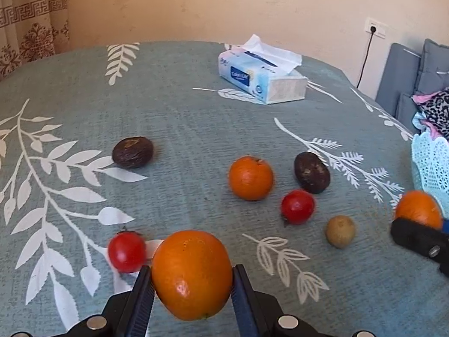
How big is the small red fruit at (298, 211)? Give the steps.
True size ≈ 2.8 cm
Opposite edges: (298, 189), (298, 224)
Size in the image = 224 - 189 = 35 px
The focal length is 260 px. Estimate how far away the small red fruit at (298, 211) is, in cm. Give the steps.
Depth = focal length * true size / size in the image = 260 * 2.8 / 35 = 20.8 cm
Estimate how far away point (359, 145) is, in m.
0.31
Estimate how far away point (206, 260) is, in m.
0.11
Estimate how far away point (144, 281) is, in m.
0.10
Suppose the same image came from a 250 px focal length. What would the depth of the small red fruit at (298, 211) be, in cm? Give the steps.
Depth = focal length * true size / size in the image = 250 * 2.8 / 35 = 20.0 cm
